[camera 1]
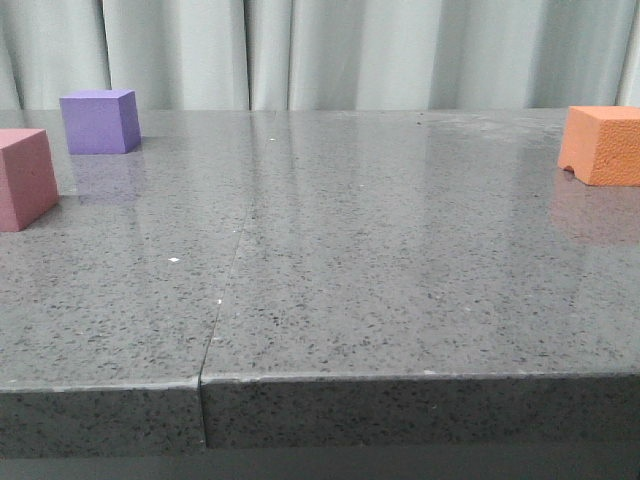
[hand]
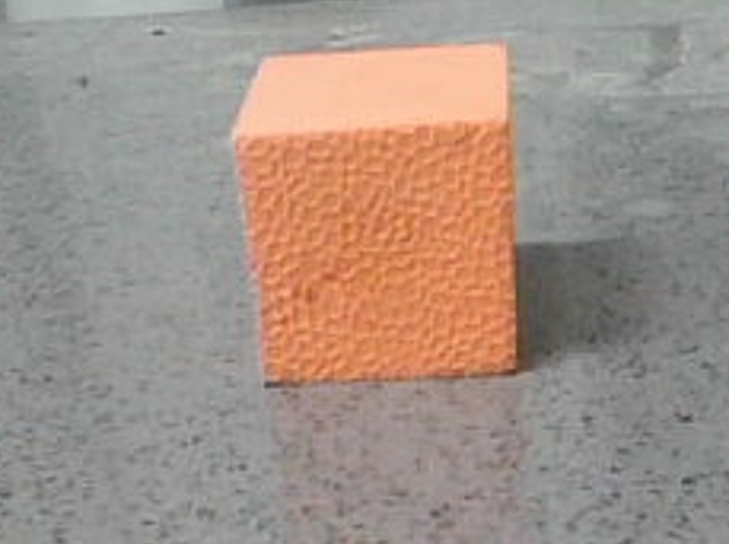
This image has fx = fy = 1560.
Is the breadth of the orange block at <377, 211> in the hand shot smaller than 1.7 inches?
No.
